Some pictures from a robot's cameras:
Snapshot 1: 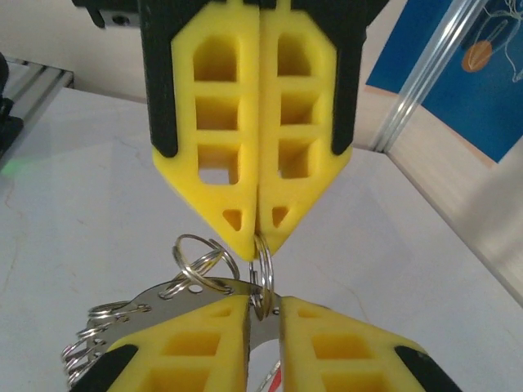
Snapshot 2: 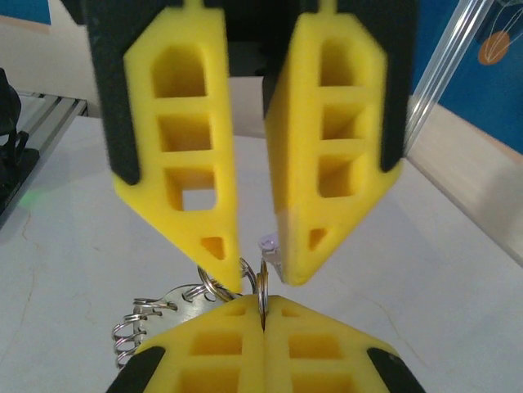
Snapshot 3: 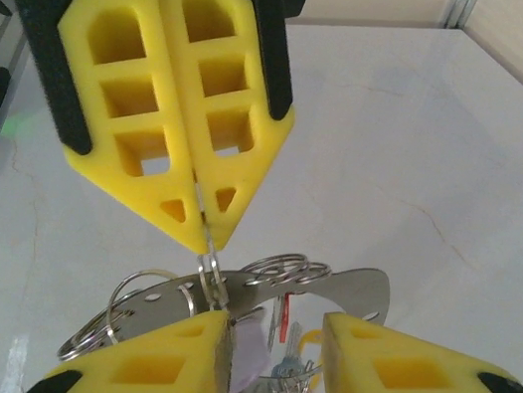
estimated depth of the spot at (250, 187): 3.6 inches.
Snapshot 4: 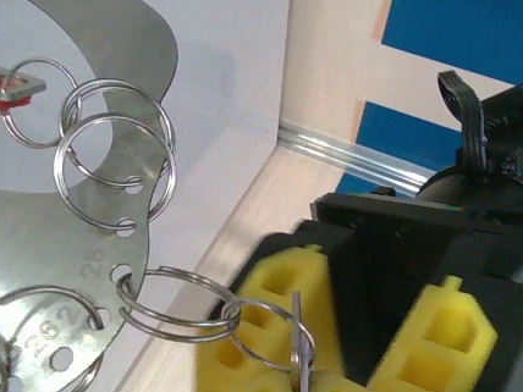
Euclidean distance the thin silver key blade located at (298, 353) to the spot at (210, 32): 17.9 inches.
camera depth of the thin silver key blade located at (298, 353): 3.5 inches.
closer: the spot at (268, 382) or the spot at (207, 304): The spot at (268, 382).
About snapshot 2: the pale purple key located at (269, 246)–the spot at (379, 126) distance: 13.1 inches.
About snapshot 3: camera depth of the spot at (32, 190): 13.9 inches.
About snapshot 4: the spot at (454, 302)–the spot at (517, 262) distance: 0.8 inches.
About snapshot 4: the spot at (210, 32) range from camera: 19.5 inches.
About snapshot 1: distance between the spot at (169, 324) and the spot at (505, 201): 25.7 inches.
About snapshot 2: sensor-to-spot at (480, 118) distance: 24.5 inches.
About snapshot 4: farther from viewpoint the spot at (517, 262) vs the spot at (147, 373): The spot at (147, 373).
